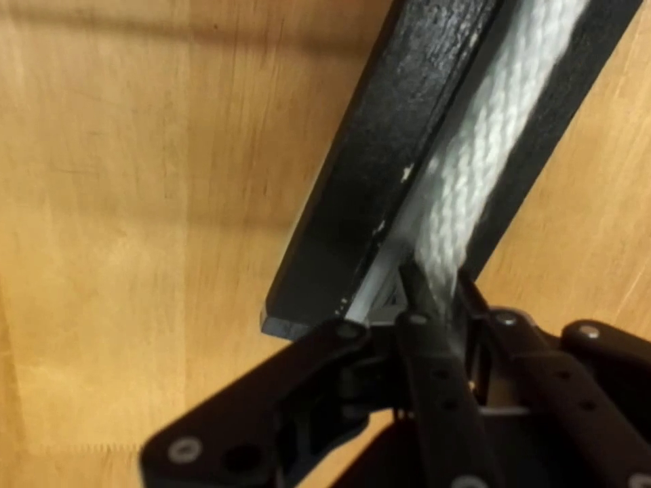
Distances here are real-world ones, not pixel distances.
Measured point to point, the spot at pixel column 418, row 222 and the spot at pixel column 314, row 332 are 6.3 centimetres apart.
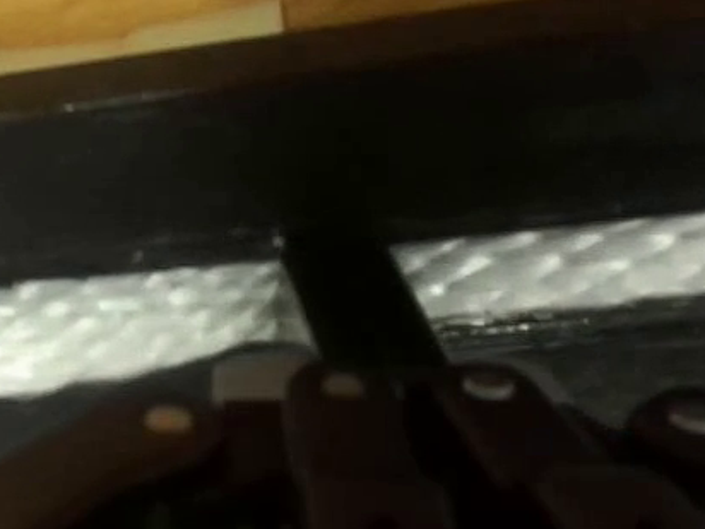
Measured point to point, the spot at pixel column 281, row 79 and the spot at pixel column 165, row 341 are 4.3 centimetres apart.
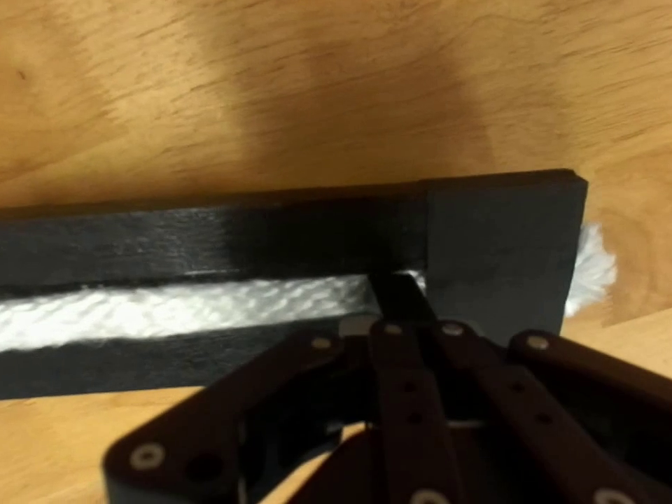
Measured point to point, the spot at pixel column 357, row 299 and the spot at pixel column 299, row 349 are 5.6 centimetres apart.
